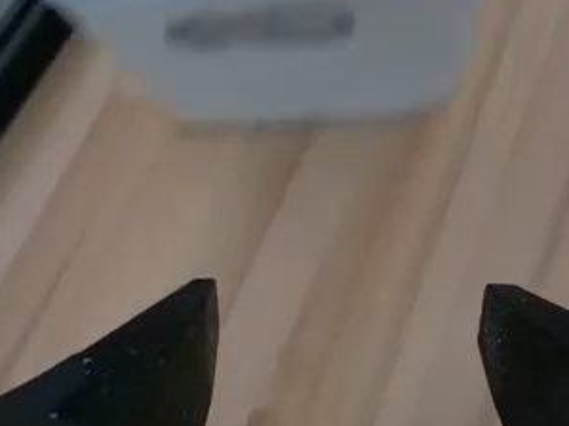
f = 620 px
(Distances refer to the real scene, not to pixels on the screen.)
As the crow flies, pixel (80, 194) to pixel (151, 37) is 0.080 meters.
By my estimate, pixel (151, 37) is 0.193 meters from the camera.
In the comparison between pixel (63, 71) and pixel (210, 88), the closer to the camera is pixel (210, 88).
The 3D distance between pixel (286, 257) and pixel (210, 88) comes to 0.066 meters.
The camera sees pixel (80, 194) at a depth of 0.245 meters.
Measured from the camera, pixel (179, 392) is 0.082 meters away.
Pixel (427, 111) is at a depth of 0.225 meters.
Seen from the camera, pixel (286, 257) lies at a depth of 0.214 meters.
